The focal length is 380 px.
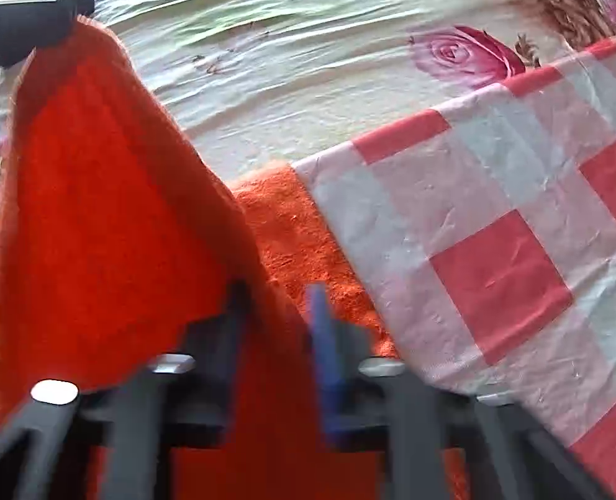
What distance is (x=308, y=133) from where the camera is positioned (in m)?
0.360

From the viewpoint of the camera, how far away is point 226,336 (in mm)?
88

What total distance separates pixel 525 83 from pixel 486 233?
0.118 metres

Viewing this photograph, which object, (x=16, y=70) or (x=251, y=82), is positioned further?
(x=16, y=70)

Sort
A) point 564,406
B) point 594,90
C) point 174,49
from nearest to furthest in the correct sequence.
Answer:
1. point 564,406
2. point 594,90
3. point 174,49

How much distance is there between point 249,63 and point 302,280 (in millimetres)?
333

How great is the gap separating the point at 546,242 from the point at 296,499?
15.7 cm

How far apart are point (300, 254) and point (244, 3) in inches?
18.00

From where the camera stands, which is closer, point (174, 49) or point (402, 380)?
point (402, 380)

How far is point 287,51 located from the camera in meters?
0.404

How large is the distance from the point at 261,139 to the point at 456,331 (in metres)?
0.274

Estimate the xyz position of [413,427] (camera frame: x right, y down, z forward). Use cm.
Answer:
(1.9, 3.2, 6.1)

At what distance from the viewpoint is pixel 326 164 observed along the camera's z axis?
193 millimetres

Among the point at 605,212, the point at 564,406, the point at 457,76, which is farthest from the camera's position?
the point at 457,76

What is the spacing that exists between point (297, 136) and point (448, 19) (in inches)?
10.81

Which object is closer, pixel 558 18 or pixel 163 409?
pixel 163 409

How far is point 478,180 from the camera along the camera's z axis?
180 millimetres

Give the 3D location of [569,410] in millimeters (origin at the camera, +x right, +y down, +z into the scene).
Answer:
(117, 75, 132)

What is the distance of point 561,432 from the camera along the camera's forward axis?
0.421ft

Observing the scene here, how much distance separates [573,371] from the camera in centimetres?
13.8

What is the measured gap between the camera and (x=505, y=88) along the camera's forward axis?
20.3cm

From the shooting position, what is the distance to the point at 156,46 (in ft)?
1.450

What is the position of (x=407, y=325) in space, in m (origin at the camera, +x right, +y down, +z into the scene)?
(0.042, 0.032, 0.157)
